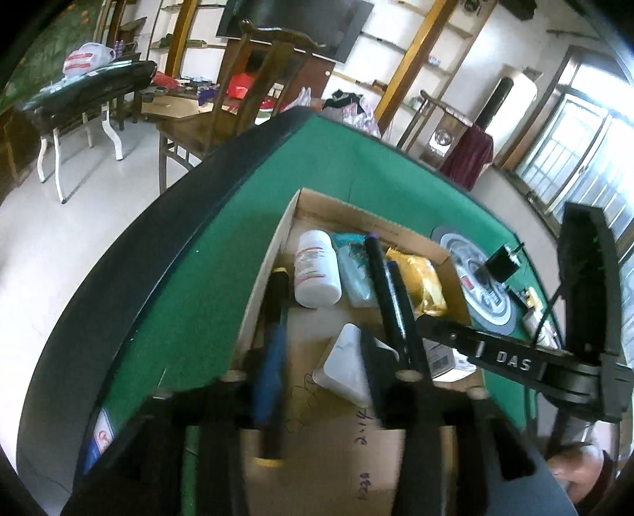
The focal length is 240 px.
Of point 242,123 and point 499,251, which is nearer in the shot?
point 499,251

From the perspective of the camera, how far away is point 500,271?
35.5 centimetres

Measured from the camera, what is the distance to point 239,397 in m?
0.066

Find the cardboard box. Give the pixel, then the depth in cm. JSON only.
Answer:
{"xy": [285, 222], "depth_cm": 20.1}

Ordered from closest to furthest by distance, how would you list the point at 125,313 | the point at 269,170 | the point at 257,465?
the point at 257,465, the point at 125,313, the point at 269,170

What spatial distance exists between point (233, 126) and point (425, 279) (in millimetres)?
910

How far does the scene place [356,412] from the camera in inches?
5.51

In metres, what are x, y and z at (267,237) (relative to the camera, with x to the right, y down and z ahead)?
(-0.046, -0.030, 0.222)

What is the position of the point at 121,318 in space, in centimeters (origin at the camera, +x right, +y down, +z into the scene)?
(-13.2, 3.3, 12.3)

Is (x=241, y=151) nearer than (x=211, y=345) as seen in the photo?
No

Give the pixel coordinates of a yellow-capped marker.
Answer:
(274, 357)

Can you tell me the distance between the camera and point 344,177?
14.14 inches

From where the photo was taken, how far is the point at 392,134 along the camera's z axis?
71.12 inches

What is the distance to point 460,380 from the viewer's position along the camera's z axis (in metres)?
0.180

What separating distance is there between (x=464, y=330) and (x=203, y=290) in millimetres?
187

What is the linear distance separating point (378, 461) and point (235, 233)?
0.217 meters

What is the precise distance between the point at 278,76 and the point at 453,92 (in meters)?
1.650

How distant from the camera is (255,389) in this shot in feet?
0.241

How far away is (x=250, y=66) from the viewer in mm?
1516
